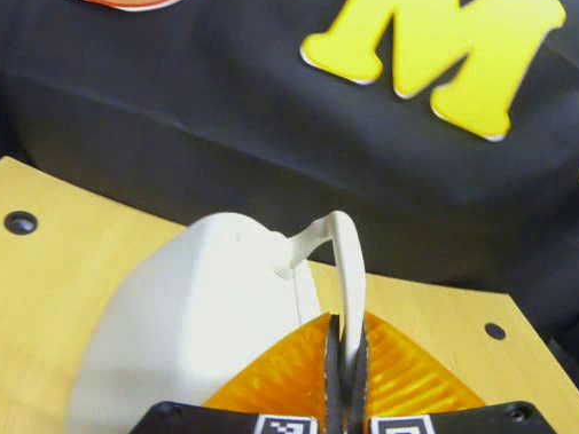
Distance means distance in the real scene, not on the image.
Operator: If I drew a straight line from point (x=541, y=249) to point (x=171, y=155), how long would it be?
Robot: 75.3 centimetres
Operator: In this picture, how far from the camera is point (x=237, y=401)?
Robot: 9.0 centimetres
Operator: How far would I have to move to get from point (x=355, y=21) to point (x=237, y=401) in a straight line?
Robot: 47.4 centimetres
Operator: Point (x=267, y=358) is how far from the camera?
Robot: 11.4 centimetres
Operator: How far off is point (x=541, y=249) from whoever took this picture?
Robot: 65.3 centimetres
